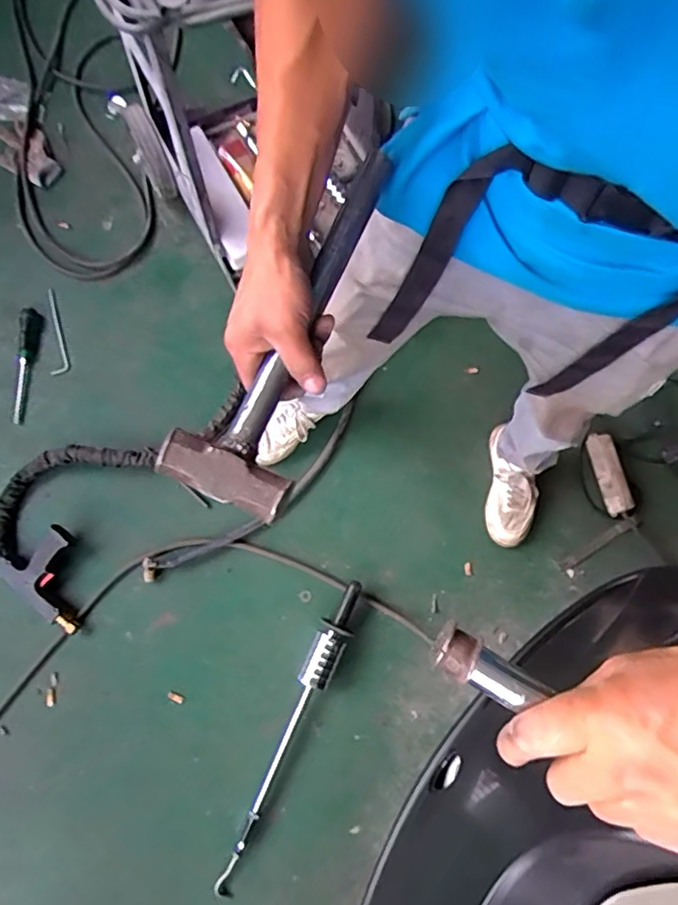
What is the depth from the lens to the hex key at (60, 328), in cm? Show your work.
Edges: (54, 291), (57, 376)
Actual size across the line of sight ~ 19.0 cm
Apparent size = sqrt((57 - 54)**2 + (376 - 291)**2) = 85 px
Focal length ~ 560 px
Distance = focal length * actual size / apparent size = 560 * 19.0 / 85 = 125.2 cm
